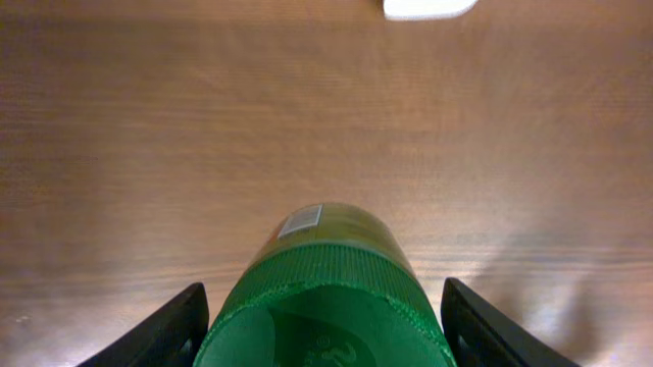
Input: Quick one: depth of the spot at (584, 308)? Tell me briefly.
Output: Estimated at 393 millimetres.
Input: What's the as-the-crow-flies distance from the spot at (46, 329) to the spot at (624, 321)? Tell me briefly.
Output: Around 650 millimetres.
Input: i need the depth for the spot at (539, 17)
Tell me briefly.
Output: The depth is 356 millimetres.
Input: Could you check if the spot at (624, 321) is closer to the camera than 200 millimetres?
Output: no
